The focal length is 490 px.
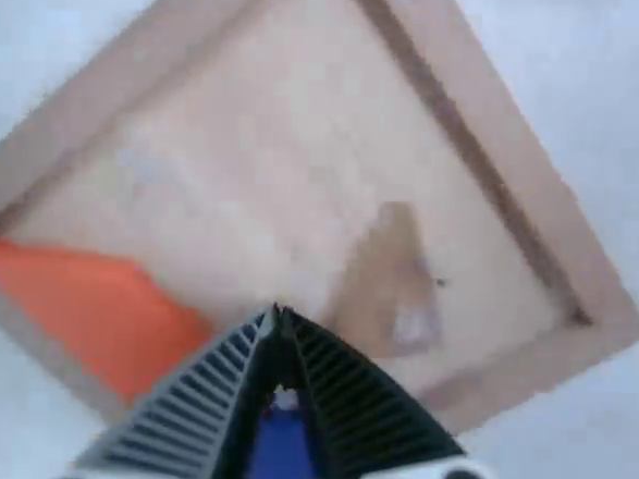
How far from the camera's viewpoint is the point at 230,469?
0.277 feet

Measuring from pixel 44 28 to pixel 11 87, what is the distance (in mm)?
15

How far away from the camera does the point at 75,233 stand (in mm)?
112

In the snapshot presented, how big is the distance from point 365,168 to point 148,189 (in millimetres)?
49

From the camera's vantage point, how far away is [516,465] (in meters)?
0.141

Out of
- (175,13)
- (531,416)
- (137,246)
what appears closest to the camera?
(175,13)

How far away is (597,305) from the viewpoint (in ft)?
0.390

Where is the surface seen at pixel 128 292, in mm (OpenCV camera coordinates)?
(-45, 12, 114)

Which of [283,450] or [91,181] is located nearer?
[91,181]

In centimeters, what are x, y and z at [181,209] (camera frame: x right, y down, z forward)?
(-3.1, -0.7, 11.1)

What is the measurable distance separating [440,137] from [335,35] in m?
0.031

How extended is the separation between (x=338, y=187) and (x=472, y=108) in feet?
0.107

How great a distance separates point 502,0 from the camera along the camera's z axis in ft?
0.320

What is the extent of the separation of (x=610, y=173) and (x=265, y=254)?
7.9 cm

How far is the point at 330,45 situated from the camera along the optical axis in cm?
9.9

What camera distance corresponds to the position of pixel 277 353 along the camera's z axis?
11.8cm

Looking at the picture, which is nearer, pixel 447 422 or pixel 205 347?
pixel 205 347

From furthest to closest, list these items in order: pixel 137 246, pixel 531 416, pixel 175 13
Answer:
pixel 531 416 > pixel 137 246 > pixel 175 13

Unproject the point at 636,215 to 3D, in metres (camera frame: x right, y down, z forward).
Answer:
(0.072, -0.006, 0.114)

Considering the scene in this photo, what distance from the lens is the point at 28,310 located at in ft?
0.373

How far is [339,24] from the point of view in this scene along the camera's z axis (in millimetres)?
98

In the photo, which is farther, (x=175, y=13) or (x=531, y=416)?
(x=531, y=416)

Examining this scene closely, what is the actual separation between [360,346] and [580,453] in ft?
0.235
